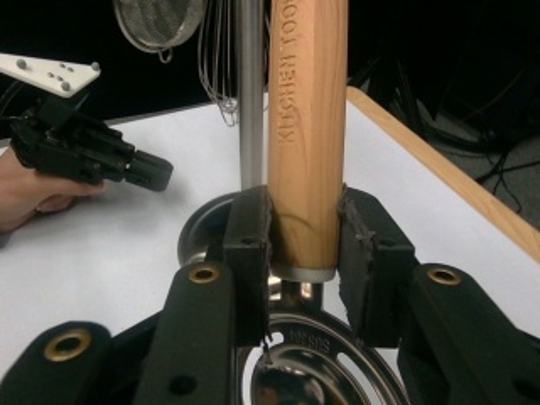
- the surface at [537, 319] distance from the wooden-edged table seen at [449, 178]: 20.0 centimetres
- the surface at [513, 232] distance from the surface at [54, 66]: 48.8 centimetres
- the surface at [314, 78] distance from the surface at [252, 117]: 17.3 centimetres
